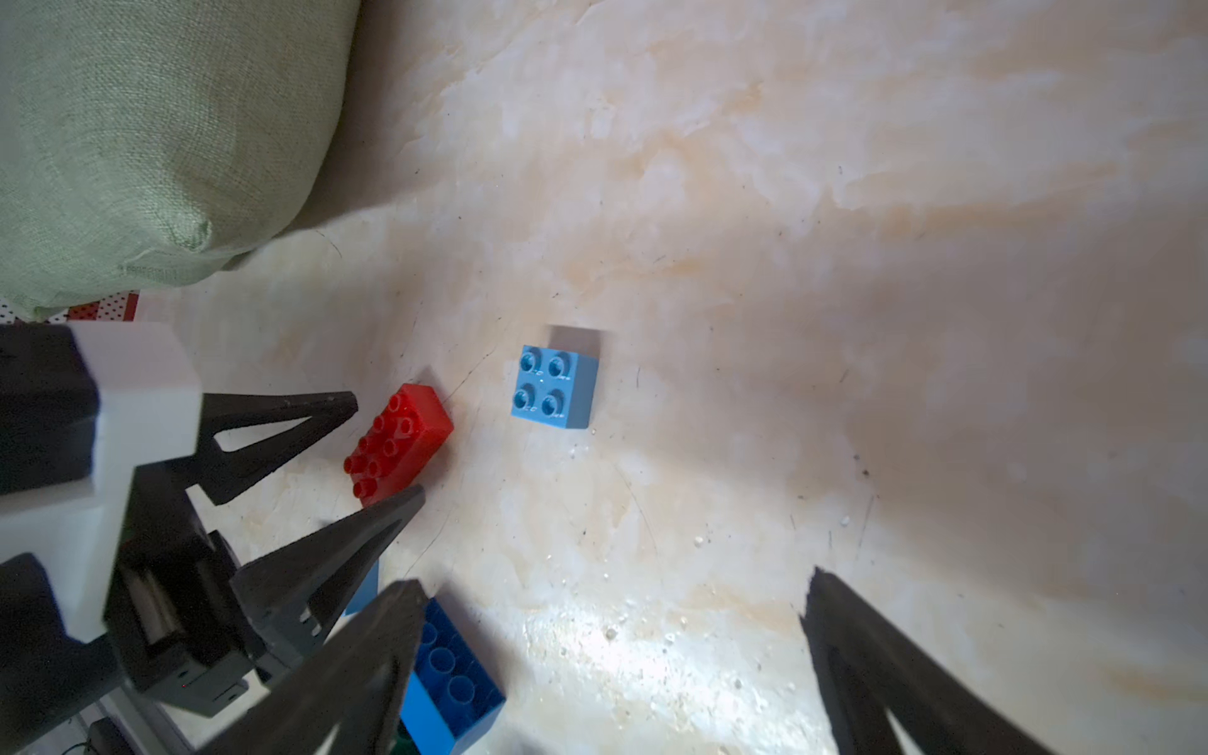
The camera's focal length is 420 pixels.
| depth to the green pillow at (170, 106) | 19.8 centimetres |
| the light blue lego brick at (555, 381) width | 3.7 centimetres |
